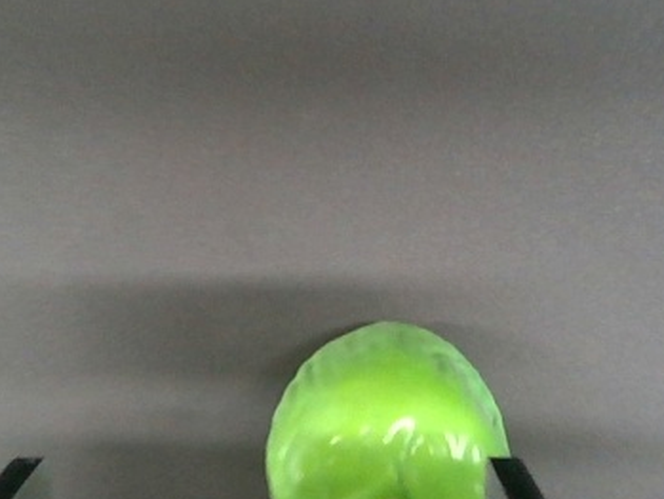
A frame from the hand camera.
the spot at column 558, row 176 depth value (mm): 235
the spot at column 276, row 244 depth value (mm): 242
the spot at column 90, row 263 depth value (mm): 246
